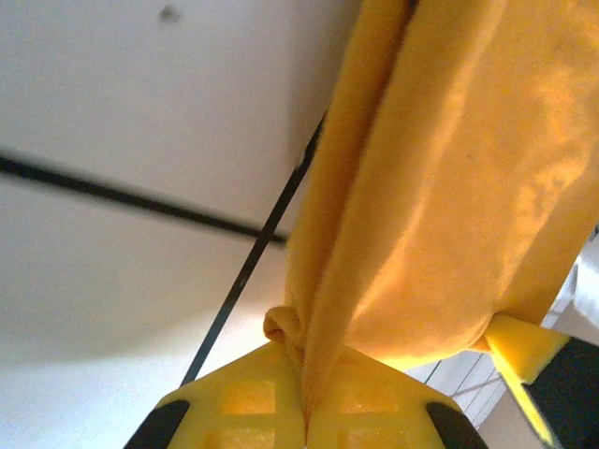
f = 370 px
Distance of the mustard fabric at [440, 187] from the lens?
roughly 11.6 cm
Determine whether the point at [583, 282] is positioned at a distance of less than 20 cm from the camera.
no
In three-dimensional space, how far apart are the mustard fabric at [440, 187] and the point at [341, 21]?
roughly 6.2 cm
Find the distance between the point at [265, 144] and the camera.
roughly 8.0 cm
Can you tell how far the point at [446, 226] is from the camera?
roughly 12.9 cm
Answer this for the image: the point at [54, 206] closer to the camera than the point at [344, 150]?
yes
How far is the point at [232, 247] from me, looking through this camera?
roughly 8.9 cm
